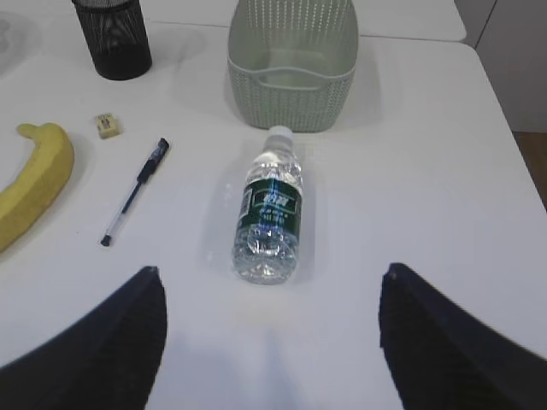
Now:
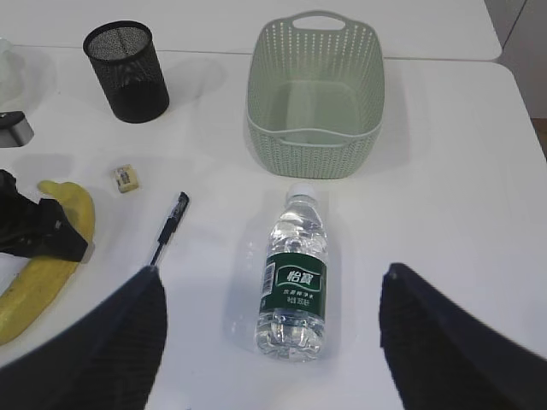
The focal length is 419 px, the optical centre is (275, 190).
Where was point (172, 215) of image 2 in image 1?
[151, 157]
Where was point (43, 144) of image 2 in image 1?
[24, 96]
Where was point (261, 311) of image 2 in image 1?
[238, 229]
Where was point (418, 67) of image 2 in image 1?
[390, 42]
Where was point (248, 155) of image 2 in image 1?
[228, 110]
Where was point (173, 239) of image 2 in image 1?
[152, 180]
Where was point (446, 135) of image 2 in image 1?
[415, 98]
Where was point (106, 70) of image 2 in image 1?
[89, 19]
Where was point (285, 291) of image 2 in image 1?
[262, 210]
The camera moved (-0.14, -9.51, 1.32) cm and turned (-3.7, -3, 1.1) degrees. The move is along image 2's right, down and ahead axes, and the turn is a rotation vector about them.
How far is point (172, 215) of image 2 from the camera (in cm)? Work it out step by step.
Same point in image 1: (151, 157)
Lens distortion: small
With the camera's turn undone = (151, 157) rotated by (3.7, 3, -1.1) degrees = (173, 132)
Disparity in y = 132 − 215 = -83 px
Pixels from centre = 132 − 190 = -58 px
Depth = (focal length × move down − pixels from centre × move ahead) ÷ disparity = (419 × (-9.51) − (-58) × 1.32) ÷ (-83) = (-3984.69 − (-76.56)) ÷ (-83) = -3908.13 ÷ (-83) = 47.1 cm
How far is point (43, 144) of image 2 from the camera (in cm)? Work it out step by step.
Same point in image 1: (24, 96)
Lens distortion: small
With the camera's turn undone = (24, 96) rotated by (3.7, 3, -1.1) degrees = (47, 75)
Disparity in y = 75 − 144 = -69 px
Pixels from centre = 75 − 190 = -115 px
Depth = (focal length × move down − pixels from centre × move ahead) ÷ disparity = (419 × (-9.51) − (-115) × 1.32) ÷ (-69) = (-3984.69 − (-151.8)) ÷ (-69) = -3832.89 ÷ (-69) = 55.5 cm
